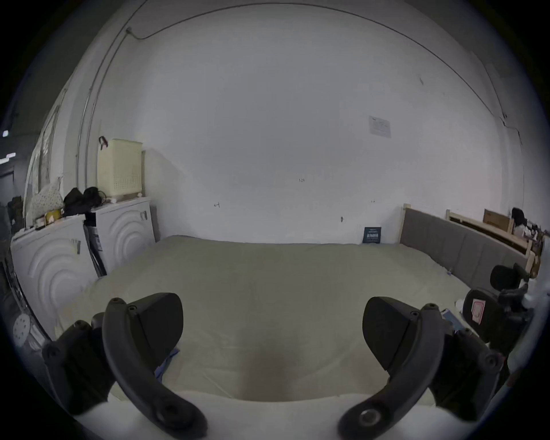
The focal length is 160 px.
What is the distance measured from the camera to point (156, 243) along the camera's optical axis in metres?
1.005

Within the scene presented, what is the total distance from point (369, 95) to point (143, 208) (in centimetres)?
207.8

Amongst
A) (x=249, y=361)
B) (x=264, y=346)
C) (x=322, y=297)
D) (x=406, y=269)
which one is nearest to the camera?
(x=249, y=361)

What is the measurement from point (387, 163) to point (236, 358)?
5.053ft

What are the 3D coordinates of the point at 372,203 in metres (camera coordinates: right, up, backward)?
(0.795, 0.139, -1.175)

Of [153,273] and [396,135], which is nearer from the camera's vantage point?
[153,273]

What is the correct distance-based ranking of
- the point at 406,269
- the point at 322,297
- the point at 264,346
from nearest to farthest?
the point at 264,346 → the point at 322,297 → the point at 406,269

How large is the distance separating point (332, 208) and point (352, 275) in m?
0.588

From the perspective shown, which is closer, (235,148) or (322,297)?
(322,297)

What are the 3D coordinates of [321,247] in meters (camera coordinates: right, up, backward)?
(0.332, -0.188, -1.120)

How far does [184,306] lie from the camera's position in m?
0.487

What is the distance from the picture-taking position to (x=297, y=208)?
119.4 cm

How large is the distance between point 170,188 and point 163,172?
156 mm

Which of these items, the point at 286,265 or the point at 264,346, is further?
the point at 286,265

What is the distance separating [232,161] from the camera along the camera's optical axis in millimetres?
1122

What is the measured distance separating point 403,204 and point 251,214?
1337 mm

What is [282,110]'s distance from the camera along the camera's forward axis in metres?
1.022

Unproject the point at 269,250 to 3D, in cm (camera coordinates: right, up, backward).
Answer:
(-3.7, -19.5, -105.2)

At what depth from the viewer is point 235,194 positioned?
118.0 centimetres

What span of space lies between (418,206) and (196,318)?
6.079 ft

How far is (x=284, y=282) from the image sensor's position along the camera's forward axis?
0.703 m

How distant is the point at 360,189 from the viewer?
115.2 cm

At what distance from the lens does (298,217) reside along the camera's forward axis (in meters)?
1.210
